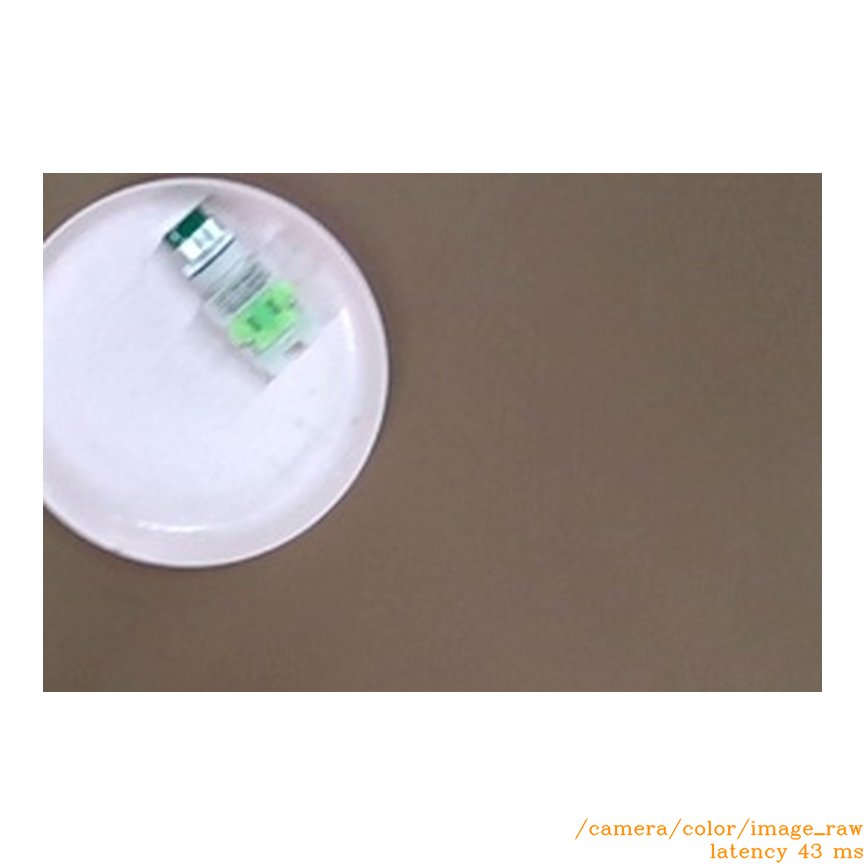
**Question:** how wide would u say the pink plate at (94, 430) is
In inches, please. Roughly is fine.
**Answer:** About 7 in

